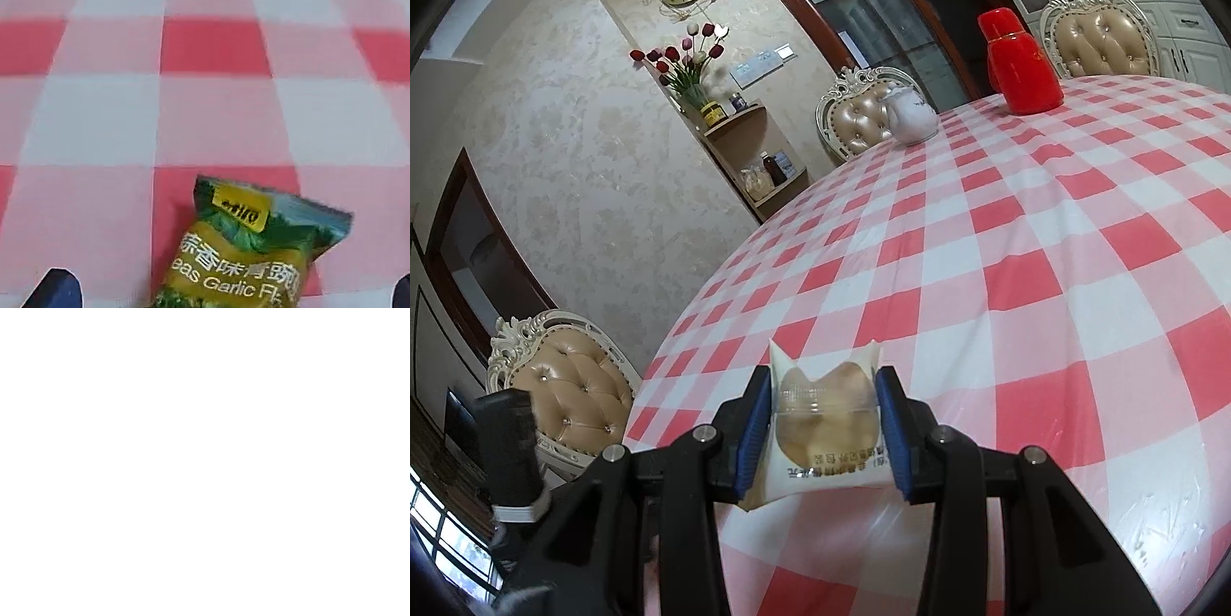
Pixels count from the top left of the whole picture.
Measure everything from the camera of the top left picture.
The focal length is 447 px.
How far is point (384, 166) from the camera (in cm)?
18.6
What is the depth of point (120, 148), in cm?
17.8
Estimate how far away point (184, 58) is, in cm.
22.5
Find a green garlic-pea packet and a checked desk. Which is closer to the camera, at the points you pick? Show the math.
Green garlic-pea packet: at (242, 270), depth: about 12.8 cm
Checked desk: at (213, 45), depth: about 23.5 cm
Depths: 12.8 < 23.5
Answer: green garlic-pea packet
